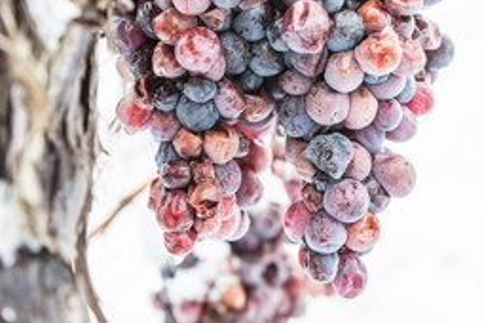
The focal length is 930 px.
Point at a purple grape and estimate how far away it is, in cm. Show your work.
Location: (306, 27)
Opposite edges: (304, 52), (308, 0)
Apparent size = √((308 - 304)² + (52 - 0)²) = 52 px
Real size ≈ 1.5 cm
Depth = focal length × real size / apparent size = 930 × 1.5 / 52 = 26.8 cm
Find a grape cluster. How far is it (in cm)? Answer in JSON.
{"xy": [281, 76], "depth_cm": 28.1}
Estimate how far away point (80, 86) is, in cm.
22.5
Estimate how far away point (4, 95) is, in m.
0.207
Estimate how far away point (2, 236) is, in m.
0.205
